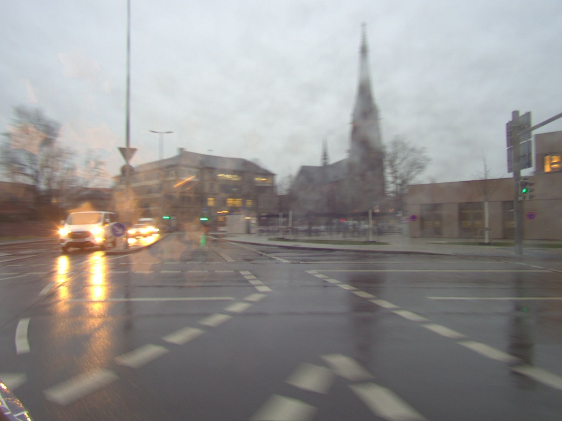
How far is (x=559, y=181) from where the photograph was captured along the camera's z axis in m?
25.1

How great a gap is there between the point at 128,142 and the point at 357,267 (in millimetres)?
11603

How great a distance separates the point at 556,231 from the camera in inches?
990

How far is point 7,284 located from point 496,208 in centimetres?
3009

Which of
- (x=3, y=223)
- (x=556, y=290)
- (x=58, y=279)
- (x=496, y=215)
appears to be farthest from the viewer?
(x=3, y=223)

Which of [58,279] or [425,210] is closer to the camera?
[58,279]

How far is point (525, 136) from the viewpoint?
1574cm

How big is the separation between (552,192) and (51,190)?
7068 cm

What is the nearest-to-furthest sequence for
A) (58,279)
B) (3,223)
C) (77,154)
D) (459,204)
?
(58,279)
(459,204)
(3,223)
(77,154)

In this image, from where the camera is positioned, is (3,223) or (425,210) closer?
(425,210)

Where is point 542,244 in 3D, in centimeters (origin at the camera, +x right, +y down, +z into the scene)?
(1623, 204, 2234)

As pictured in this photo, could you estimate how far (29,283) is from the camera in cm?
760

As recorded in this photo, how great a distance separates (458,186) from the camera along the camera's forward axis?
1143 inches

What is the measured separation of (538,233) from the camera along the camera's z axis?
2572cm

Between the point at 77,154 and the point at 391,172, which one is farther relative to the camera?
the point at 391,172

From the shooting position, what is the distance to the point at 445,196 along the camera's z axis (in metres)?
29.8

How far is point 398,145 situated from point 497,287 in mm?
56004

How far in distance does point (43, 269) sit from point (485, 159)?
75.5ft

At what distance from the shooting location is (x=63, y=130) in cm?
7505

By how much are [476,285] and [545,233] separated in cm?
594

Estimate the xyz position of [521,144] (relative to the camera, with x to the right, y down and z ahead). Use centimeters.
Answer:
(1069, -284, 1592)

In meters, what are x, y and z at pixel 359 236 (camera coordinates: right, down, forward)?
(8.10, 2.64, 36.47)

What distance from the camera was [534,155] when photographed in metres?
15.3
